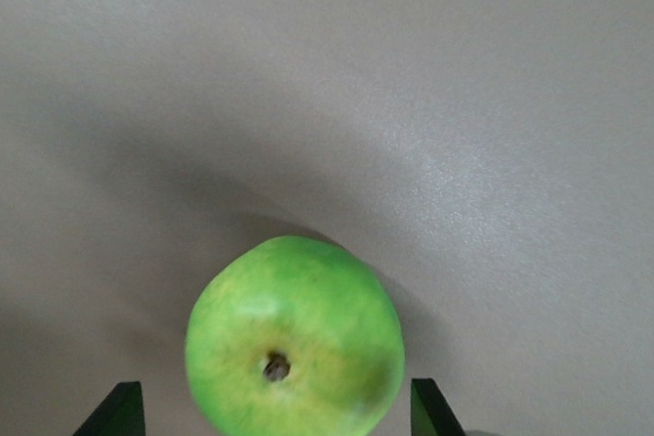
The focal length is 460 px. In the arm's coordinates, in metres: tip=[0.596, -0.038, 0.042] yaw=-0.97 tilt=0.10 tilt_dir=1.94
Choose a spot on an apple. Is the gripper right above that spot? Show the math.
Apple: pixel (295, 344)
Spot straight below the gripper: (277, 388)
Offset right in the picture ≈ 0.009 m
Offset up in the picture ≈ 0.023 m
Picture right, in the arm's axes = (cos(yaw), sin(yaw)) = (cos(-0.97), sin(-0.97)) = (0.565, -0.825)
Picture up, in the arm's axes = (-sin(yaw), cos(yaw)) = (0.825, 0.565)
Move = offset right · picture right + offset up · picture up = 0.009 · (0.565, -0.825) + 0.023 · (0.825, 0.565) = (0.024, 0.006) m
Target = tip + move = (0.596, -0.038) + (0.024, 0.006) = (0.620, -0.032) m
Distance to move = √(0.024² + 0.006²) = 0.025 m
Lined up (within 0.02 m)? 0.025 ≥ 0.02, so no
